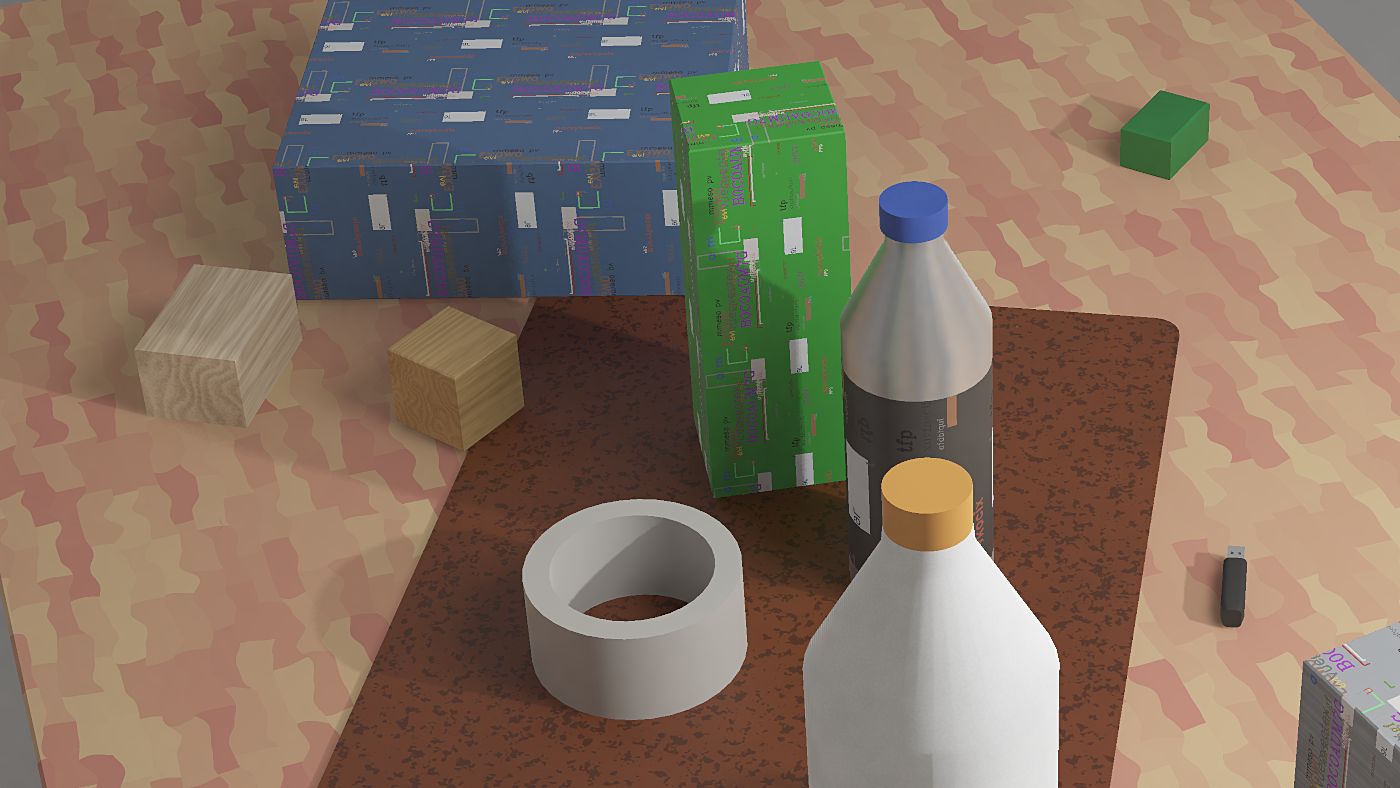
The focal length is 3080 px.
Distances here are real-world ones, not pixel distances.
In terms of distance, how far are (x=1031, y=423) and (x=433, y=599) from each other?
317 millimetres

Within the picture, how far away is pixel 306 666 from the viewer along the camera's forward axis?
143.7 centimetres

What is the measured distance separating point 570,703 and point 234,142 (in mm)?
561

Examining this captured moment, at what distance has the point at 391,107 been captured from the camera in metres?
1.675

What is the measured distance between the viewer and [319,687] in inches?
56.09

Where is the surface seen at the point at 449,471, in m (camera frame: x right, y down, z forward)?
(-0.126, 0.039, 1.553)

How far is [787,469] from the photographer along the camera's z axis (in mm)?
1513

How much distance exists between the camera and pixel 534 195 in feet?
5.352

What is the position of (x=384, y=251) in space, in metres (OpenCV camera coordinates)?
(-0.170, -0.077, 1.659)

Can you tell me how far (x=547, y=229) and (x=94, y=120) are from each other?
0.364 m

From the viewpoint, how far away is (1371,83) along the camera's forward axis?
1.804m

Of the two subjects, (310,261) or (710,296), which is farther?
(310,261)

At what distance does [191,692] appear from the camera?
142.7cm

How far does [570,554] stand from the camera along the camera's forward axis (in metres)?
1.428

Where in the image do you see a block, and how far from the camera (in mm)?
(1164,134), 1721 mm

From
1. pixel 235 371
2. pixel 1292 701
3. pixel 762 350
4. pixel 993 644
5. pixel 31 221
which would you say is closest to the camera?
pixel 993 644

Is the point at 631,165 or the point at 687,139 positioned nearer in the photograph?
the point at 687,139

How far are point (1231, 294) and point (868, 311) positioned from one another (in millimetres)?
350
